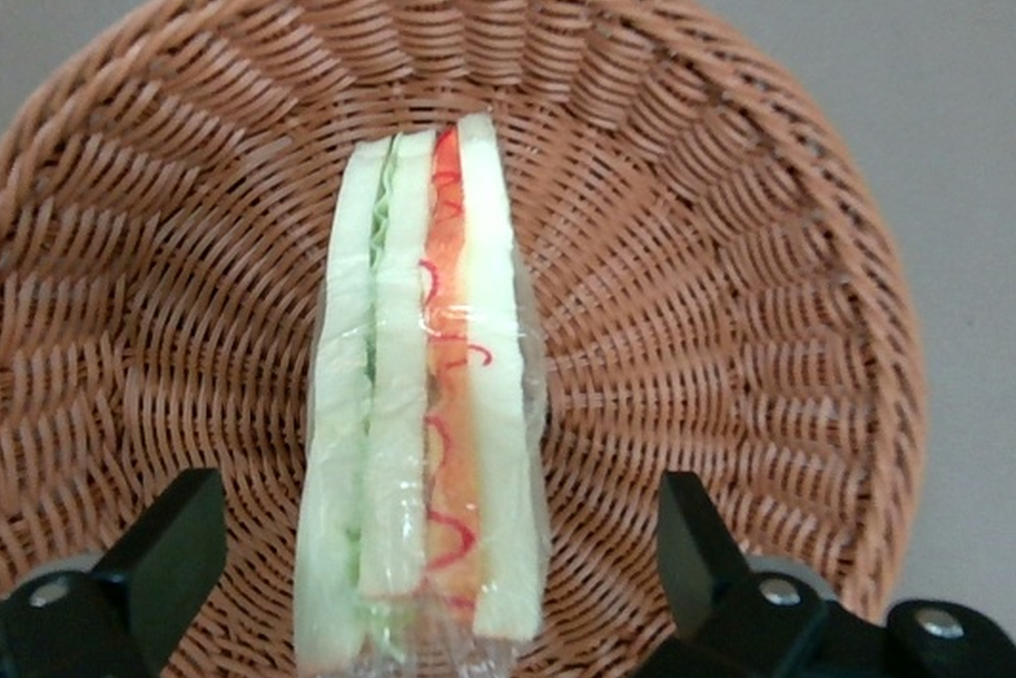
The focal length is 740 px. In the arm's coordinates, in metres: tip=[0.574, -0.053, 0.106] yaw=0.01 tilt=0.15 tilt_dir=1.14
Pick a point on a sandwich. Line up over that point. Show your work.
Sandwich: pixel (430, 409)
Going straight down, the gripper lands at: (446, 484)
Error right in the picture: about -0.004 m
Error up in the picture: about 0.017 m
Picture right, in the arm's axes = (cos(yaw), sin(yaw)) = (cos(0.01), sin(0.01)) = (1.000, 0.010)
Picture up, in the arm's axes = (-sin(yaw), cos(yaw)) = (-0.010, 1.000)
Move = error right * picture right + error up * picture up = -0.004 * (1.000, 0.010) + 0.017 * (-0.010, 1.000) = (-0.004, 0.017) m
Goal = tip + move = (0.574, -0.053) + (-0.004, 0.017) = (0.570, -0.036) m
Distance to move = sqrt((-0.004)^2 + 0.017^2) = 0.017 m
Lined up to begin with (within 0.02 m)? 0.017 < 0.02, so yes
